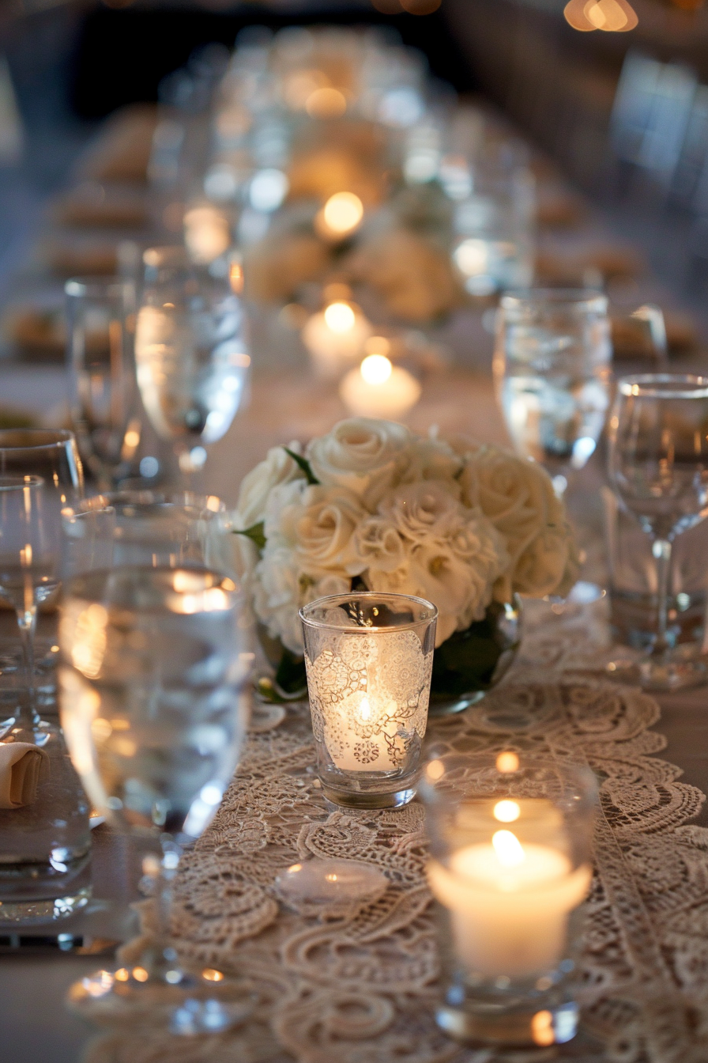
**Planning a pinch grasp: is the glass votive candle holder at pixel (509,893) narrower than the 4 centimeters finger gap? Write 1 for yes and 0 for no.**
0

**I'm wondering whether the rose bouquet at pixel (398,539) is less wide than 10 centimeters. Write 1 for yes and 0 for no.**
0

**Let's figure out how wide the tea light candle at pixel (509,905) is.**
I'd say 4.8 centimeters.

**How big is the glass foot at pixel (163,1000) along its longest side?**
Around 6.7 centimeters, longest side.

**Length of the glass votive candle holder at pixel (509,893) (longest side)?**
I'd say 10.4 centimeters.

